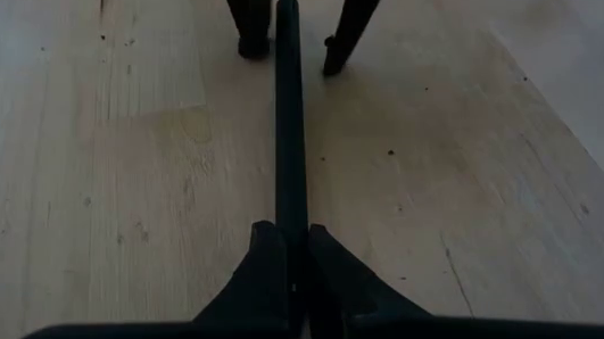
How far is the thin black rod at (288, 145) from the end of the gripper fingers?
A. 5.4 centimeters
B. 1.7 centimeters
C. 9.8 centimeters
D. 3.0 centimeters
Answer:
D
